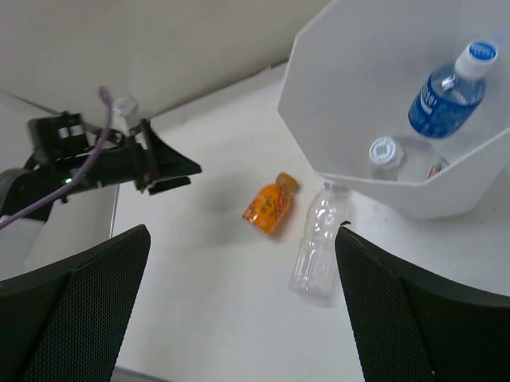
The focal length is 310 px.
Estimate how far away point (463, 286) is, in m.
0.079
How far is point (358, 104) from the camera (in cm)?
40.7
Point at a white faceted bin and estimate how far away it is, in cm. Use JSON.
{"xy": [363, 57], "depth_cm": 36.9}
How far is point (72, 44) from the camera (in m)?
0.694
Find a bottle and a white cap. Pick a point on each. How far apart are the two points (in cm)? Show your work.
Bottle: pixel (269, 206), depth ~ 57.1 cm
White cap: pixel (479, 56), depth ~ 31.0 cm
Offset across the image ~ 25.5 cm
Depth offset = 57.1 - 31.0 = 26.1 cm
Total distance = sqrt(offset across the image**2 + depth offset**2) = sqrt(25.5**2 + 26.1**2) = 36.5 cm
